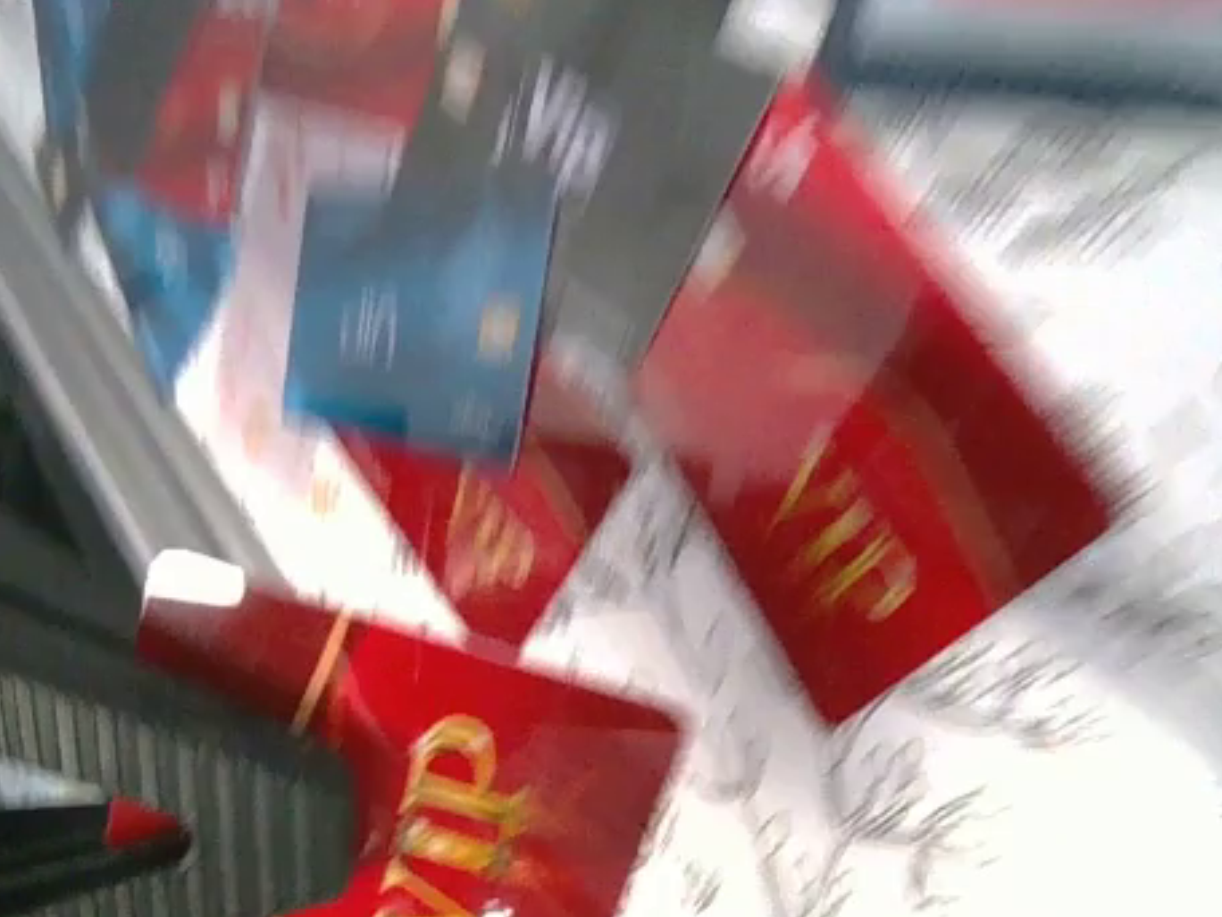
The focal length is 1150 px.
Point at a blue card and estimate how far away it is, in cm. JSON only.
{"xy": [424, 258], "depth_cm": 23.6}
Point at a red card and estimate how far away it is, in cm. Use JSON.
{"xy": [891, 486], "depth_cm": 16.3}
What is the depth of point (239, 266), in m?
0.29
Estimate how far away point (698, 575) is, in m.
0.19
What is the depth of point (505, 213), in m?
0.22
